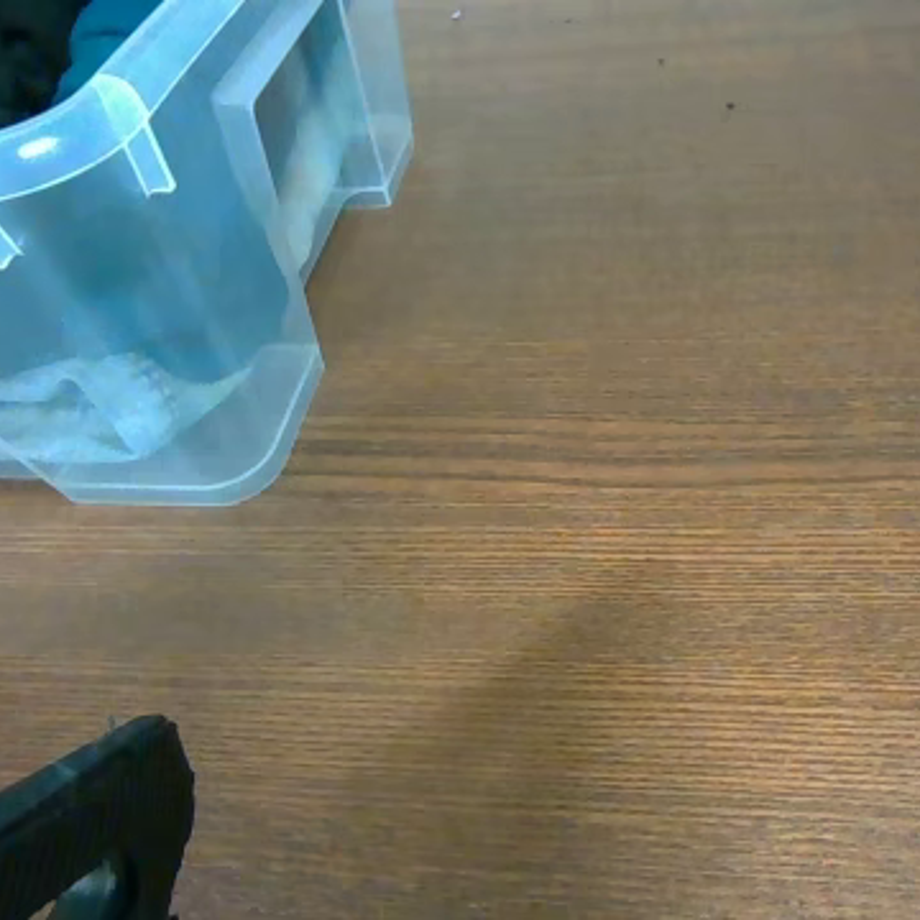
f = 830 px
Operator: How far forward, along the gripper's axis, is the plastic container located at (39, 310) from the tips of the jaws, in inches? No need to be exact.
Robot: Approximately 5 inches.
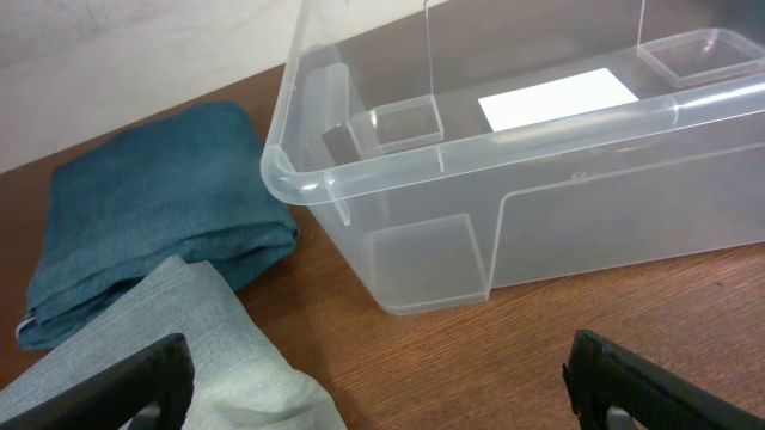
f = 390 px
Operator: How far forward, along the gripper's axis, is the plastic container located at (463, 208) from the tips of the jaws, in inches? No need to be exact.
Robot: Approximately 4 inches.
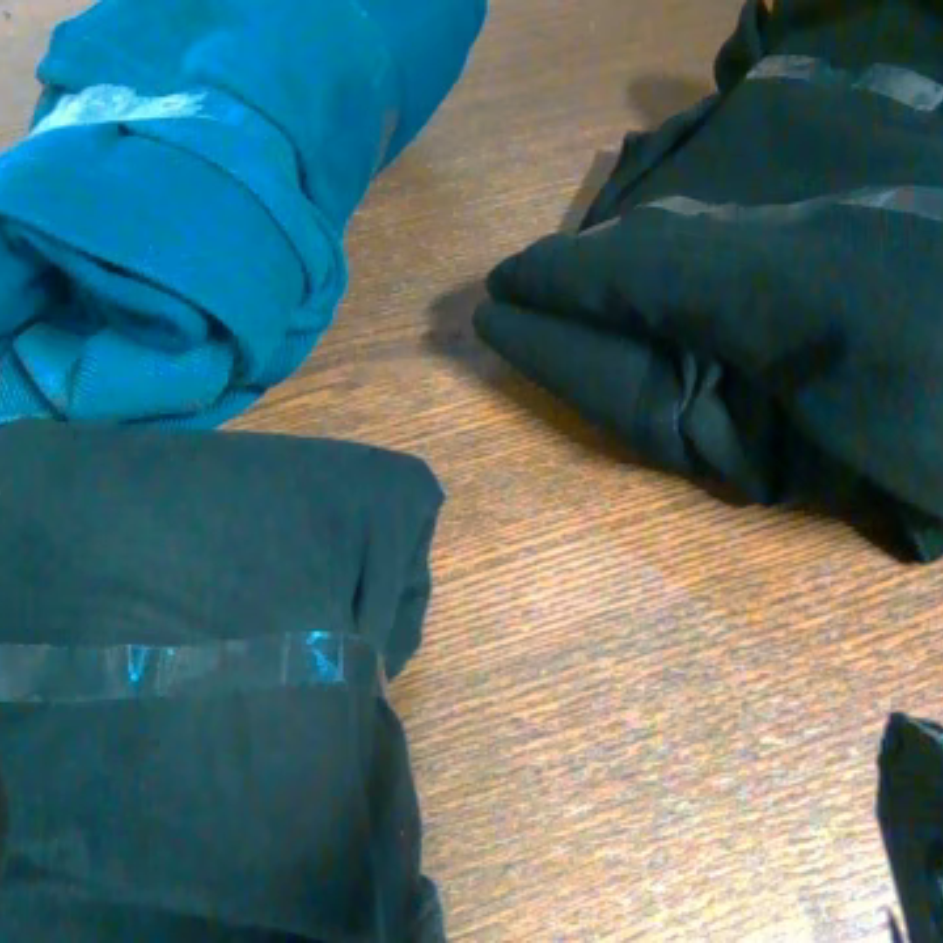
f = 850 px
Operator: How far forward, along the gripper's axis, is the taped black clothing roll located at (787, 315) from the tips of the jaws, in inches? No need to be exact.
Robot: Approximately 5 inches.
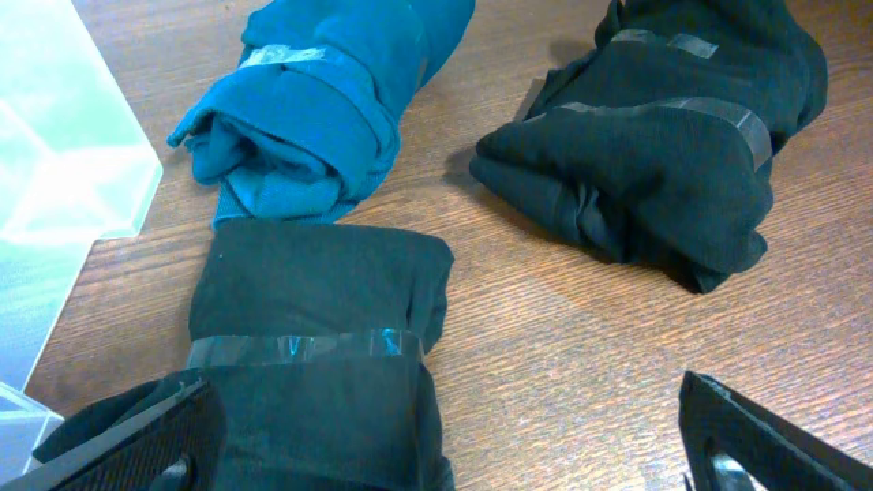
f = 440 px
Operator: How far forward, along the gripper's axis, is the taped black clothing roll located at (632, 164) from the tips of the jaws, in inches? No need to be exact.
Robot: Approximately 5 inches.
